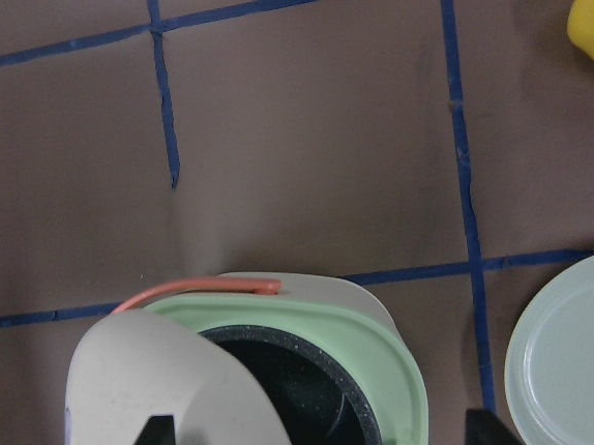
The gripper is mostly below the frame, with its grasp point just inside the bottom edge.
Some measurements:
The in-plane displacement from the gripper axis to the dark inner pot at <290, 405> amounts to 0.6 centimeters left and 8.4 centimeters down.
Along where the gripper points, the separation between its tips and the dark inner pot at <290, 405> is 20.9 centimeters.
